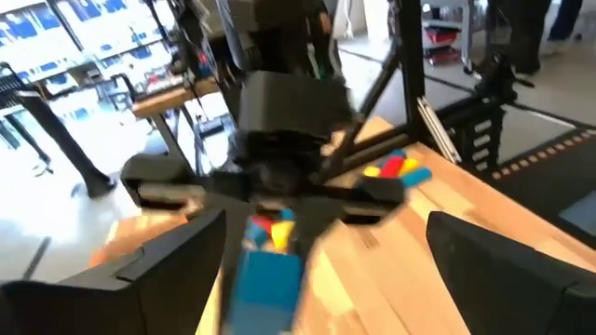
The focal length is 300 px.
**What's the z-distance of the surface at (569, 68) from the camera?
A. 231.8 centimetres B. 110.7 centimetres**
A

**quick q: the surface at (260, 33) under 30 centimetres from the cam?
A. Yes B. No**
A

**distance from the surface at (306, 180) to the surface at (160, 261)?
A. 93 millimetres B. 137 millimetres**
B

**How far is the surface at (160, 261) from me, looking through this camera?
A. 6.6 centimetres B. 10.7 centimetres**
A

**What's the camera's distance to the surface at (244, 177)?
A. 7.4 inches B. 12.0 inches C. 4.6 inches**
A

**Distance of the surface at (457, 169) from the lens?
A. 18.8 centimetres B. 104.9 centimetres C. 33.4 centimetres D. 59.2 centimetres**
D

